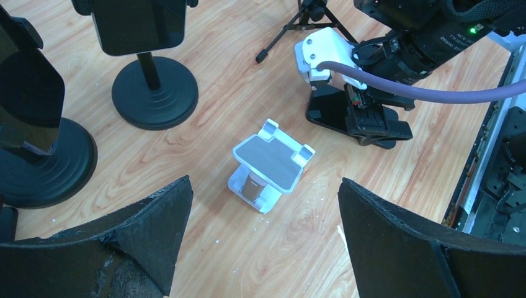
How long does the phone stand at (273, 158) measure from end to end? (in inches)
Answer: Estimated 3.7 in.
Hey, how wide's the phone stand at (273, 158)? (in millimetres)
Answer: Somewhere near 65 mm.
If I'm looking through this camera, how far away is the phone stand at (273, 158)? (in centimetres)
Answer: About 26.9 cm from the camera.
